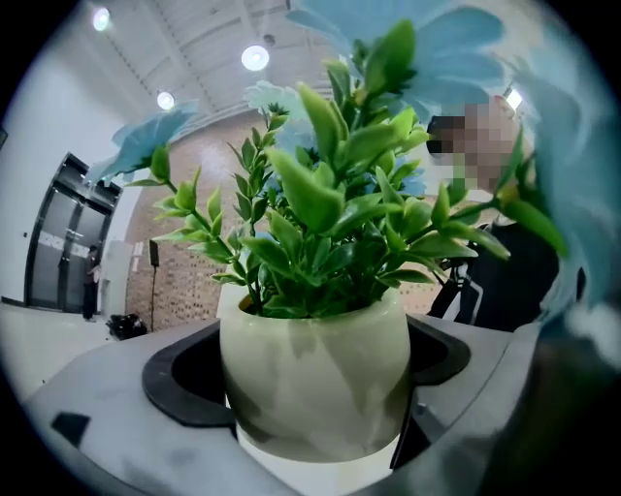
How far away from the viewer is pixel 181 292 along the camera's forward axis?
168.8 cm

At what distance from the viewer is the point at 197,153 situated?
252.7cm

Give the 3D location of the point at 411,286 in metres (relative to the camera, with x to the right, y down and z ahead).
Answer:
(1.112, 0.454, 1.485)

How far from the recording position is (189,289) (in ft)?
5.552

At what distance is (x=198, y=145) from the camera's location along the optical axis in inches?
103.63

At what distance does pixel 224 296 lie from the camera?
1483mm

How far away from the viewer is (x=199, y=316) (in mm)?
1580

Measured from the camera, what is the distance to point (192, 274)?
5.731 ft

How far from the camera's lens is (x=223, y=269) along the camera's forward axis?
1.728m

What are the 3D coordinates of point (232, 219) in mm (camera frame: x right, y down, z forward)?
(-1174, -392, 1918)

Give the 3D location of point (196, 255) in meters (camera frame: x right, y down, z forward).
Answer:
(-1.741, 0.124, 1.824)

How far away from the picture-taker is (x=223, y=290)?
1514mm
